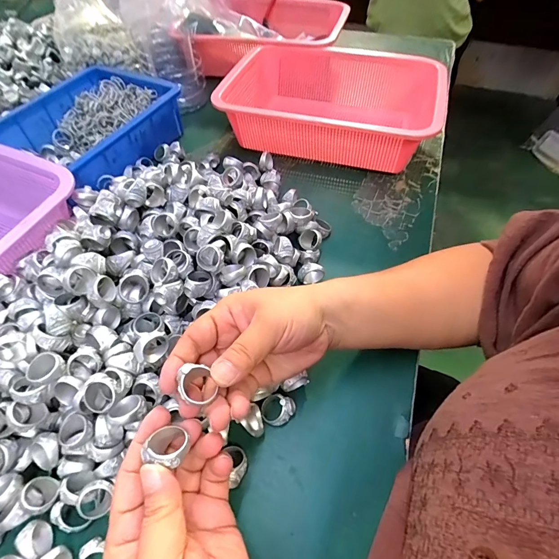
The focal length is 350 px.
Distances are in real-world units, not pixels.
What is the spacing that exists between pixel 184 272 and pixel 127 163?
25.1 centimetres

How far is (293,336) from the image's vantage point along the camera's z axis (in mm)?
238

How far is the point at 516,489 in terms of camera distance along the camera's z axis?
17.4 centimetres

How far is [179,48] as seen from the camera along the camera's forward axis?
1.913 ft

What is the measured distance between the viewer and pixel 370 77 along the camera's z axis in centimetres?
56.0

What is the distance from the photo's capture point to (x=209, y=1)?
669mm

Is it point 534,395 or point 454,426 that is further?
point 454,426

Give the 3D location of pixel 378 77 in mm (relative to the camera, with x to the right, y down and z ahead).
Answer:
(157, -320, 554)

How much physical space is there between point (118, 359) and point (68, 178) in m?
0.22

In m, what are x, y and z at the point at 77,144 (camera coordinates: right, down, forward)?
(-0.286, -0.192, 0.494)

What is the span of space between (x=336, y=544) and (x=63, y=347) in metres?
0.26

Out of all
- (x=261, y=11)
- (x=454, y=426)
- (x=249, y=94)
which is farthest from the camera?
(x=261, y=11)

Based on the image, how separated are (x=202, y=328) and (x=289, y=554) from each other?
0.17m

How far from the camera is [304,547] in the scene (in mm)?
251

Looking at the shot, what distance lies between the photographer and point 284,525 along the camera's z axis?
0.26m

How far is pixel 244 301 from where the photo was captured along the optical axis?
10.07 inches

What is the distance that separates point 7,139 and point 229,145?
30.1 centimetres

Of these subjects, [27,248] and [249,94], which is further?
[249,94]

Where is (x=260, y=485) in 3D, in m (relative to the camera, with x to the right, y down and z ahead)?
(-0.015, 0.162, 0.274)

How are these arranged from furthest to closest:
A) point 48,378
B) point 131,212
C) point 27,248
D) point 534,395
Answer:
point 27,248, point 131,212, point 48,378, point 534,395

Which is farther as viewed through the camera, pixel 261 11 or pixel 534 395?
pixel 261 11

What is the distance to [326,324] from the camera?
0.27 metres

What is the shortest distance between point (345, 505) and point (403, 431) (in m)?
0.08
